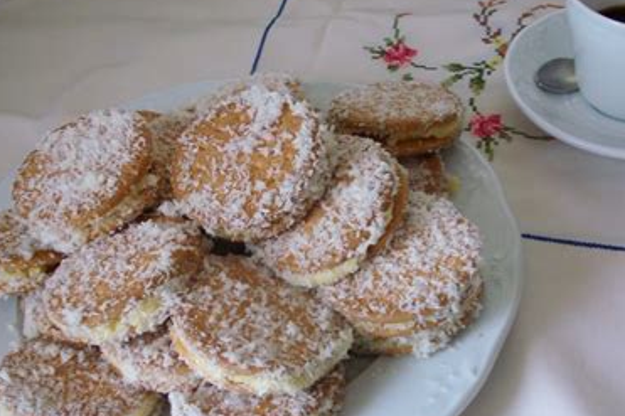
| how much farther the spot at 76,91 is than the stack of cookies near 224,266 | 173 mm |
| measured depth of the coconut cookie near 256,330 | 442 mm |
| distance the coconut cookie near 256,330 to the stack of cookies near 224,266 | 34 mm |
